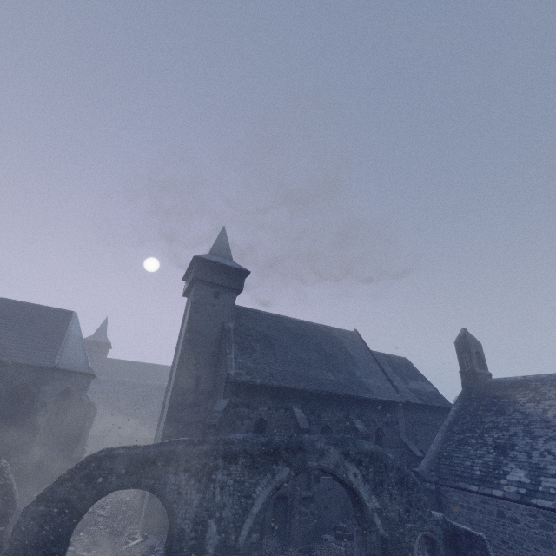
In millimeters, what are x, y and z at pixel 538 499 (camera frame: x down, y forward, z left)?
(9656, 12141, -11363)

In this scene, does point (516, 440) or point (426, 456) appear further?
point (426, 456)

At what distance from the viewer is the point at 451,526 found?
12602 mm

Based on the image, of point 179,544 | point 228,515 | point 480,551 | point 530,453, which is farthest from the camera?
point 530,453

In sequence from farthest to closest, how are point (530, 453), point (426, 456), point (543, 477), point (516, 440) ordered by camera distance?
point (426, 456) > point (516, 440) > point (530, 453) > point (543, 477)

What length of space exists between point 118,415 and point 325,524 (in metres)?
27.4

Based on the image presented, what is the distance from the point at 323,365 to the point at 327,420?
376 centimetres

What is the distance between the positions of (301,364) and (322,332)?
565 cm

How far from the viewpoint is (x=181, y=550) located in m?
8.95

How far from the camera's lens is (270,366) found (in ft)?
57.8

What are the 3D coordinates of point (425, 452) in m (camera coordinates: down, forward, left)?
(12.56, 20.05, -10.62)

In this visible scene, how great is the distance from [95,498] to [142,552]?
4669 mm

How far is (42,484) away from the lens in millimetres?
17188

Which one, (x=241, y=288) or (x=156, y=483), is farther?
(x=241, y=288)

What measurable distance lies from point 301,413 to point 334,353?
693cm

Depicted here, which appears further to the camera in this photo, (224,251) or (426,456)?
(224,251)

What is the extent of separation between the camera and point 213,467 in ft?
33.5

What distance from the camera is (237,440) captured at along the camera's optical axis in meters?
11.1

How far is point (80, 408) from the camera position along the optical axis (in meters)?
19.7

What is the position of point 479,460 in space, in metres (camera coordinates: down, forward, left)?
(10.12, 15.38, -11.18)

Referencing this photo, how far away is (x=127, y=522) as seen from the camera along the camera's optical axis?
14.0 metres

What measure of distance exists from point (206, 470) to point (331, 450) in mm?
5311

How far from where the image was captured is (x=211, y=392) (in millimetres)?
17141
